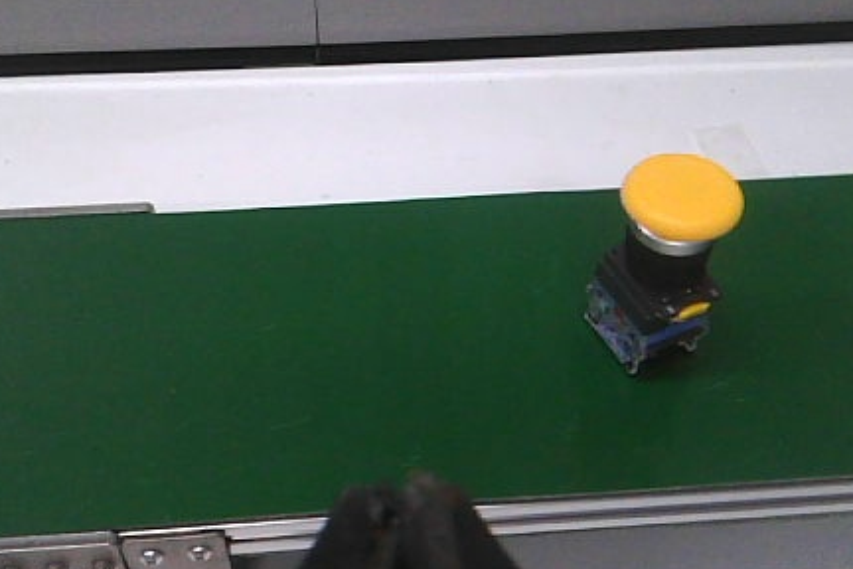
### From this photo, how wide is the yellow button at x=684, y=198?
Around 1.5 inches

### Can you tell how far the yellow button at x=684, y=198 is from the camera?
Around 12.6 inches

